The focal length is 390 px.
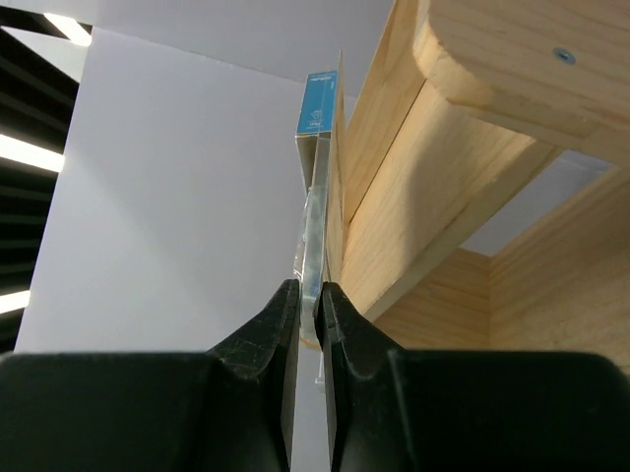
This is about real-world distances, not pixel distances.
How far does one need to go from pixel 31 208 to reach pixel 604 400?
9.053ft

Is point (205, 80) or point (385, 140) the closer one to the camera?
point (385, 140)

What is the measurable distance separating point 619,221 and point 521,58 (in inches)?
11.82

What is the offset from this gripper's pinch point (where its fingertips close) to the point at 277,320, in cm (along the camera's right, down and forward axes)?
(-0.6, 0.3, -5.0)

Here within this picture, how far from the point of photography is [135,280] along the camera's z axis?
67.0 centimetres

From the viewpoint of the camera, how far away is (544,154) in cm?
15.5

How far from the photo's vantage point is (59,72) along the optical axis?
210.0 cm

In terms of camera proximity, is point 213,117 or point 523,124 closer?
point 523,124

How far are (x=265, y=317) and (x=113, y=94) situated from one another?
2.325 ft

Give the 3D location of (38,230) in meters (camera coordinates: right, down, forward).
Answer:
(-1.684, -0.026, 2.355)

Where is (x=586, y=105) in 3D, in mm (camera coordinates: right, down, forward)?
(100, -48, 141)

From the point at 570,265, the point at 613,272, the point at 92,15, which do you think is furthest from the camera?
the point at 92,15

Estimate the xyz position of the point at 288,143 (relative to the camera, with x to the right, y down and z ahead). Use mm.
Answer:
(-42, -161, 681)

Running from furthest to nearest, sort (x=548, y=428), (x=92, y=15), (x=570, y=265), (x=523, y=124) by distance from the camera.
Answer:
1. (x=92, y=15)
2. (x=570, y=265)
3. (x=523, y=124)
4. (x=548, y=428)

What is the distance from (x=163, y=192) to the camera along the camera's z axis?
0.672 meters

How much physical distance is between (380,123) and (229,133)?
355 mm

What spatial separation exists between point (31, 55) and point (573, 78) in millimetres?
2432

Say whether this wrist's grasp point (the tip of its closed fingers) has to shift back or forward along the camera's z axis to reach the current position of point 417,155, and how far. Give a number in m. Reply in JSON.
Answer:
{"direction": "forward", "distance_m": 0.160}

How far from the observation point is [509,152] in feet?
0.541

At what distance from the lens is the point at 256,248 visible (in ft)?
2.225

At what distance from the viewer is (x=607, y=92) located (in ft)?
0.485

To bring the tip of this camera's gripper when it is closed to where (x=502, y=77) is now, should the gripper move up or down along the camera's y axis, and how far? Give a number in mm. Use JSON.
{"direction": "up", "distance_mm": 76}

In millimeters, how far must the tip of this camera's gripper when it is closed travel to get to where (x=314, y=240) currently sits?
19

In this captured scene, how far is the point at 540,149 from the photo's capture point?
0.153 meters

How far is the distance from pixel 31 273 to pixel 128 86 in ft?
7.619

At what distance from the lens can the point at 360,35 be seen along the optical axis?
556mm

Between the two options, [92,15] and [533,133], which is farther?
[92,15]
